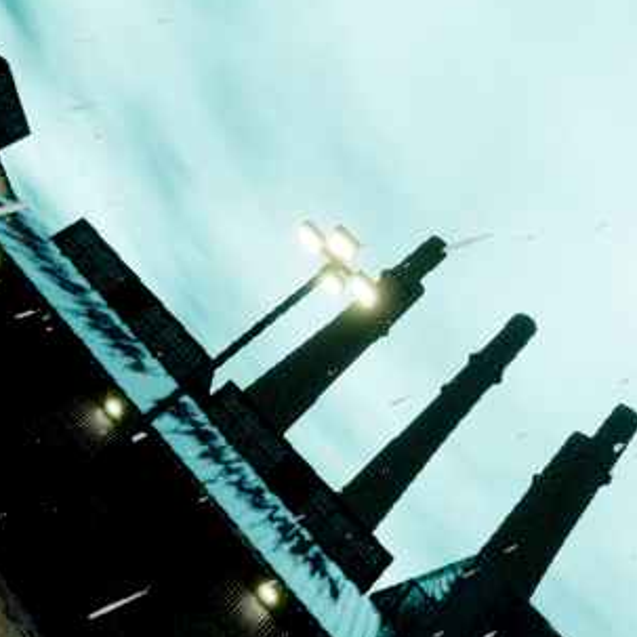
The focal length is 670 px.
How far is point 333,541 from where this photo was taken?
3159 cm

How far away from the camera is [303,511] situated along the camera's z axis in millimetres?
31906

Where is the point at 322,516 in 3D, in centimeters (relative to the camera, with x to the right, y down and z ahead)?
(30, 844, 3194)

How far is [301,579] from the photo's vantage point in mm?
23491

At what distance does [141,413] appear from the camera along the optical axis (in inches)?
913

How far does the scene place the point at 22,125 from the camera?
32625 mm

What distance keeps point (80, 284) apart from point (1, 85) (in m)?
9.98

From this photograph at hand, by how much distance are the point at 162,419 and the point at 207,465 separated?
222cm

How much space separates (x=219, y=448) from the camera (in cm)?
2772

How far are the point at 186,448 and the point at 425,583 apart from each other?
1064 cm

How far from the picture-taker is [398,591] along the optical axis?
103 feet

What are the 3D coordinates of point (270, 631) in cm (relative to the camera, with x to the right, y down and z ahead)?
(-167, 1110, 2699)

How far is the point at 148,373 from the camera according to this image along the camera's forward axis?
27.8 m

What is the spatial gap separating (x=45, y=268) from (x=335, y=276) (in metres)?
15.8

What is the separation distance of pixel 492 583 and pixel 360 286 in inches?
431

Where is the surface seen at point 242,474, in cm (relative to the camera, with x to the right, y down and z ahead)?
(-285, 572, 2760)

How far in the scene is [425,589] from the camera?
26.3 metres
